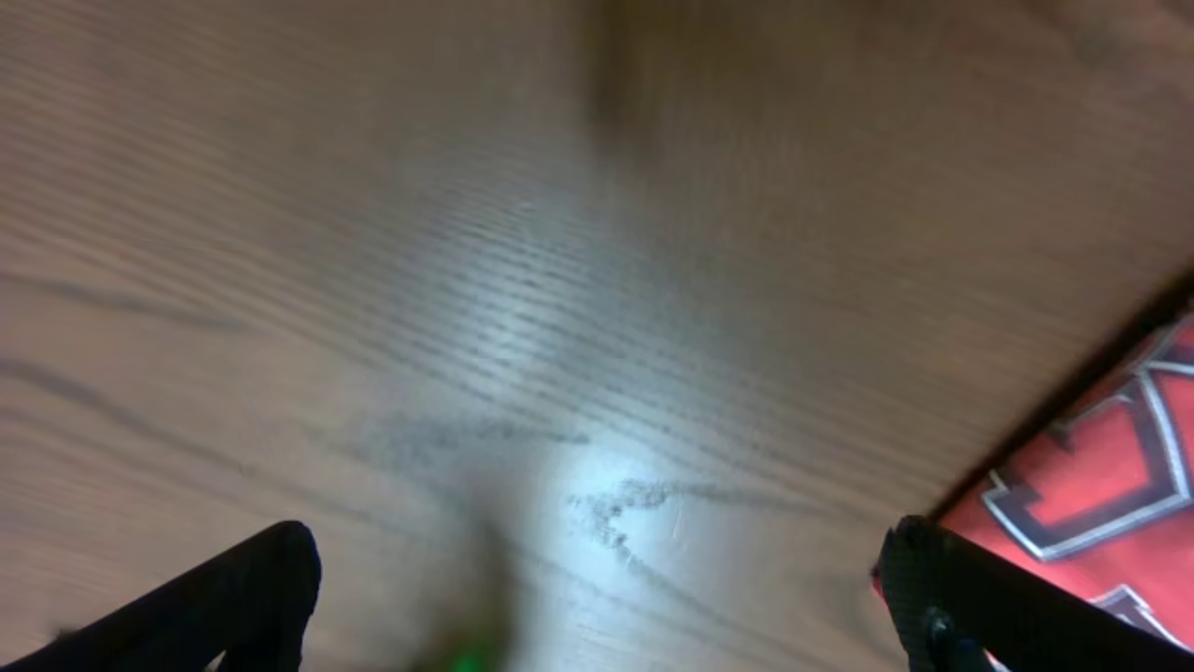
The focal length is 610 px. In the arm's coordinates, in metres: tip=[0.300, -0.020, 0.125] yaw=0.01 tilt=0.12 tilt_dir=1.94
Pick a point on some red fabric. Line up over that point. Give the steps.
Red fabric: pixel (1079, 510)
Going straight down, the gripper lands at: (615, 302)
Error right in the picture: about 0.162 m
Error up in the picture: about -0.061 m
Picture right, in the arm's axes = (cos(yaw), sin(yaw)) = (cos(0.01), sin(0.01)) = (1.000, 0.010)
Picture up, in the arm's axes = (-sin(yaw), cos(yaw)) = (-0.010, 1.000)
Move = error right * picture right + error up * picture up = 0.162 * (1.000, 0.010) + (-0.061) * (-0.010, 1.000) = (0.163, -0.059) m
New position = tip + move = (0.300, -0.020) + (0.163, -0.059) = (0.463, -0.079) m
Length of the move = sqrt(0.163^2 + (-0.059)^2) = 0.173 m
Lined up already (within 0.02 m)? 0.173 >= 0.02, so no
